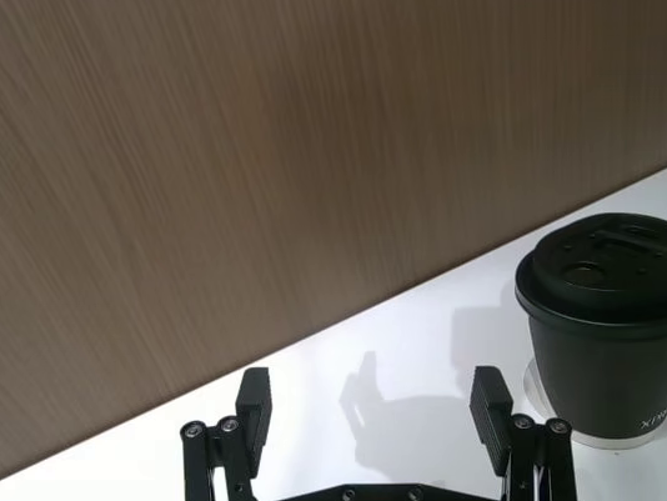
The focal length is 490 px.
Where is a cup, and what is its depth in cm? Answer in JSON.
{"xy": [617, 330], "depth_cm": 20.7}
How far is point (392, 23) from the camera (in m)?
0.35
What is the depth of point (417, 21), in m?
0.36
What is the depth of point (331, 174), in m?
0.37
